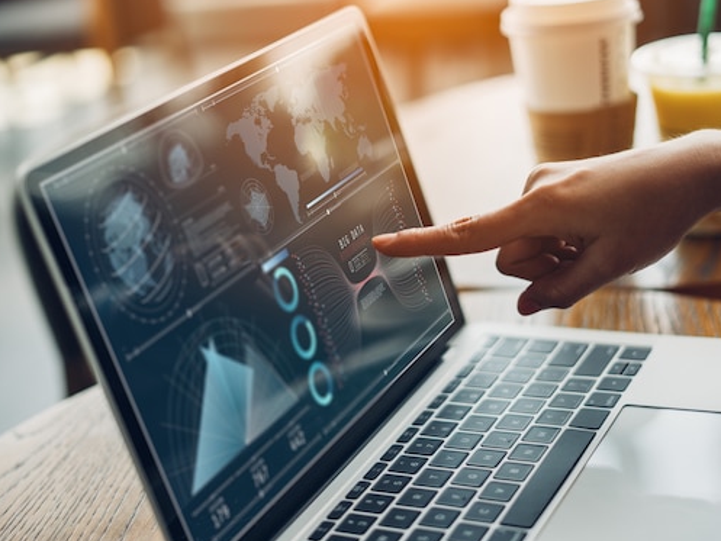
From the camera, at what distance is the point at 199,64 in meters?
4.71

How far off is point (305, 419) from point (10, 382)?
6.03 ft

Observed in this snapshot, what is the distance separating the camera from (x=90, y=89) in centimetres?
448

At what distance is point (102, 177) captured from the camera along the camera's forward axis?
62cm

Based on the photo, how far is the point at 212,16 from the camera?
190 inches

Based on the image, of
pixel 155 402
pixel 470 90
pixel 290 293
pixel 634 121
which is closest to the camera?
pixel 155 402

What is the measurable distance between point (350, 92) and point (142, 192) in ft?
0.83

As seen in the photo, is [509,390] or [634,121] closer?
[509,390]

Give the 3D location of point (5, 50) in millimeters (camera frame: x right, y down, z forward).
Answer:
(-1125, -698, 3358)

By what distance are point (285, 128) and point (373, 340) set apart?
0.56 ft

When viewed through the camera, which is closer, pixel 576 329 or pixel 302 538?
pixel 302 538

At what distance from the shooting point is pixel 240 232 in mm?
700

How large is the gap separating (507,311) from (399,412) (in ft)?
0.69

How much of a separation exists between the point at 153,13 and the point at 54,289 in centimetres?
250

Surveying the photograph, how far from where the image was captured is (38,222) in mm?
581

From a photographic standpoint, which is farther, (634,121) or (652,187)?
(634,121)

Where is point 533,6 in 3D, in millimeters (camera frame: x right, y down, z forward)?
(178, -272, 1083)

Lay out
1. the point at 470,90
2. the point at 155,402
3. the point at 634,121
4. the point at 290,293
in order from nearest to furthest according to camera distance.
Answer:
the point at 155,402
the point at 290,293
the point at 634,121
the point at 470,90

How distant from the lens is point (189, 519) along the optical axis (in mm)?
613

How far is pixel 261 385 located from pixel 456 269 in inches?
16.1

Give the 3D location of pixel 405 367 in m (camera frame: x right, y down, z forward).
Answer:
(0.03, 0.07, 0.81)

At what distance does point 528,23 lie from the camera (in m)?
1.09

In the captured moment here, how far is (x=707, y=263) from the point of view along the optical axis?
1.00 m
